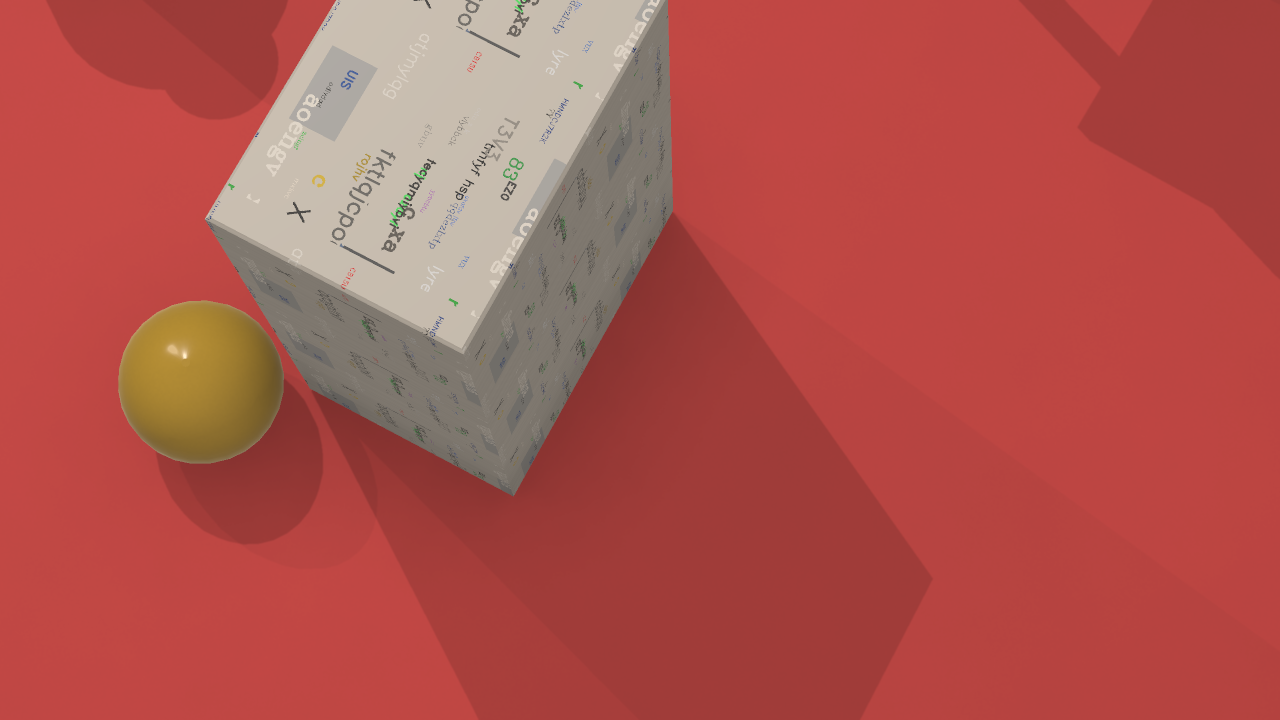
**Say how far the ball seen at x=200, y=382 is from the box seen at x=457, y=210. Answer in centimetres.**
approximately 13.8 centimeters

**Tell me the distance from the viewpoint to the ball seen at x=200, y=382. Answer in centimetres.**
approximately 65.9 centimeters

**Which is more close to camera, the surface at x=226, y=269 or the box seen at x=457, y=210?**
the box seen at x=457, y=210

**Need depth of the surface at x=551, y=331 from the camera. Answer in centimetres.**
approximately 62.5 centimeters

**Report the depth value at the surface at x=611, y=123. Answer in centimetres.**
approximately 57.0 centimeters

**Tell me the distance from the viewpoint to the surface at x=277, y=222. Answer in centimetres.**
approximately 54.8 centimeters

